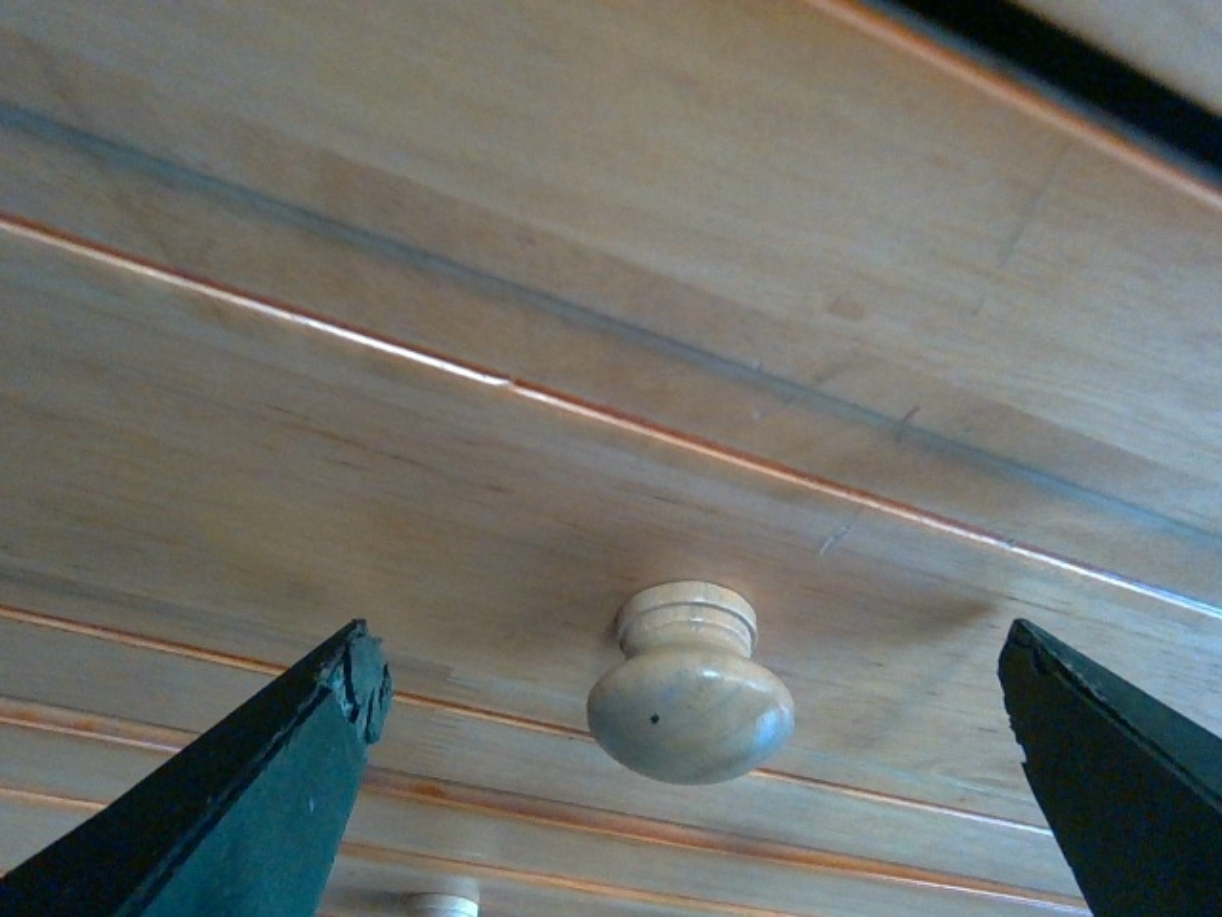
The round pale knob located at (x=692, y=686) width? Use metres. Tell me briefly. The width across the round pale knob located at (x=692, y=686) works out to 0.022 metres.
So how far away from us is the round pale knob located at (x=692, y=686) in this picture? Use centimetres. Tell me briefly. The camera sees the round pale knob located at (x=692, y=686) at a depth of 8.6 centimetres.
